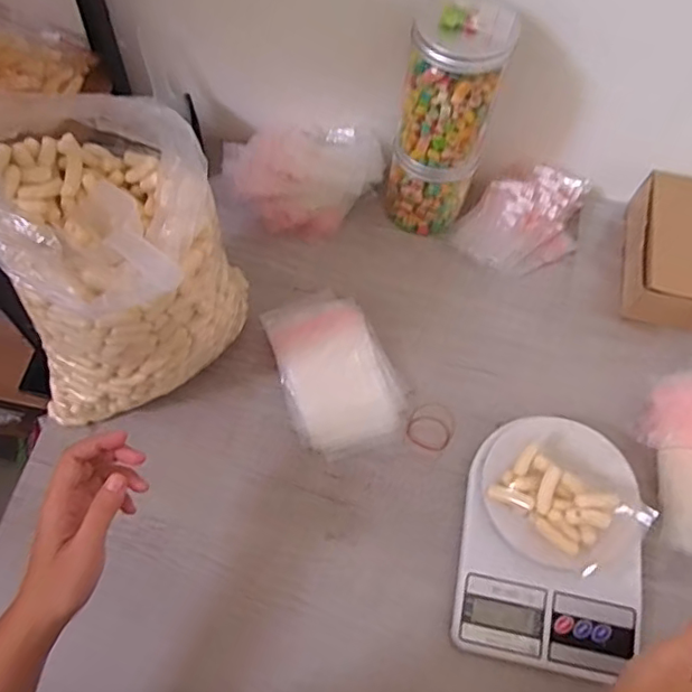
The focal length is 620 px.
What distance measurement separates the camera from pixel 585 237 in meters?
0.764

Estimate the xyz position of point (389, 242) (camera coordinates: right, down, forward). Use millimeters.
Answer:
(50, -122, 751)

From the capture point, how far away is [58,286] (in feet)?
1.324

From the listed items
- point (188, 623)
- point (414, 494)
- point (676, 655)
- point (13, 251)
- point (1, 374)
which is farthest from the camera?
point (1, 374)

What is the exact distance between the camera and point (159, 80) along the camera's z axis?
2.420 feet

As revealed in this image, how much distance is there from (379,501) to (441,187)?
13.48 inches

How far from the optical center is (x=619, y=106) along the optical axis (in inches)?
29.63

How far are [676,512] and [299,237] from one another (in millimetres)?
480

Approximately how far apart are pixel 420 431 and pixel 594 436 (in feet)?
0.529

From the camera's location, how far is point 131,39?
2.324 ft

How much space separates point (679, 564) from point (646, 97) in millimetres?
508

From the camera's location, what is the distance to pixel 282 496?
59.8 centimetres

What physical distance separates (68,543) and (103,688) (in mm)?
203

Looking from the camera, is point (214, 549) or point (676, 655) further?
point (214, 549)

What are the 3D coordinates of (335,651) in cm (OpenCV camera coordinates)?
(-0.9, 26.8, 53.9)

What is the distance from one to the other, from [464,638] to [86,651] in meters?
0.327

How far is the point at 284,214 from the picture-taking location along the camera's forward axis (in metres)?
0.736

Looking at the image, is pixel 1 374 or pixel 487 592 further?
pixel 1 374

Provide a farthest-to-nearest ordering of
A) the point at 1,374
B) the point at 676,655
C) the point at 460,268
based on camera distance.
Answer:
the point at 1,374
the point at 460,268
the point at 676,655

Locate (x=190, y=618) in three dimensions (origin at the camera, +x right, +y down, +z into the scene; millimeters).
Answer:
(-139, 244, 542)

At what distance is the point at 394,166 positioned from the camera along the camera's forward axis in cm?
71.3

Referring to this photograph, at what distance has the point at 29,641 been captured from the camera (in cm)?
37.2

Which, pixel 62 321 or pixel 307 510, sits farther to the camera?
pixel 307 510
